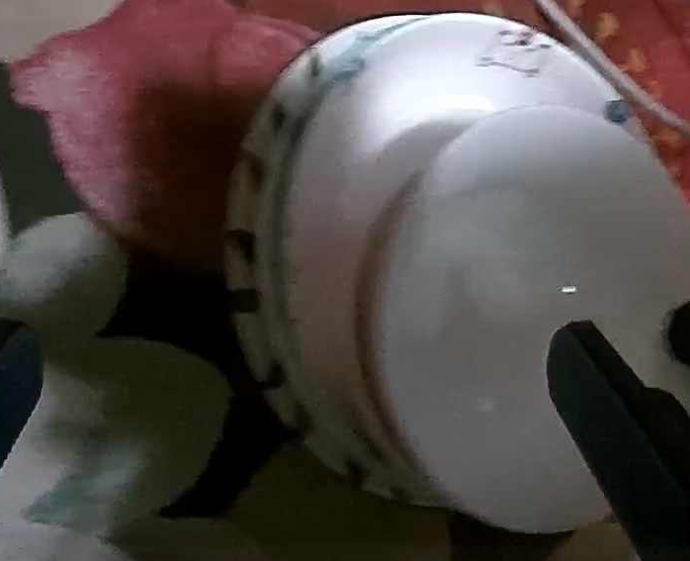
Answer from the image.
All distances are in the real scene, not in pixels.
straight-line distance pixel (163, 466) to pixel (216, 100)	140 mm
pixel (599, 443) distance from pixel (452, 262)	59 mm
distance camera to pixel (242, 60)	232 mm
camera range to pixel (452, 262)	141 mm
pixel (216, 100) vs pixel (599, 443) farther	Pixel (216, 100)
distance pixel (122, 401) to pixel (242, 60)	141 mm
